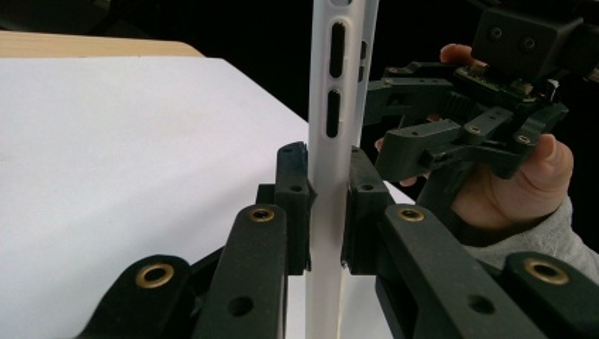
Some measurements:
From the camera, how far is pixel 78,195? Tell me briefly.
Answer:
Approximately 25.0 cm.
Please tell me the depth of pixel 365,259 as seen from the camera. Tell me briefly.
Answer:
Maybe 8.6 cm.
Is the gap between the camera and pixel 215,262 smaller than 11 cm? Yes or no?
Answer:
yes
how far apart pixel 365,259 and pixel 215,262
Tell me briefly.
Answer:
My estimate is 4.1 cm.
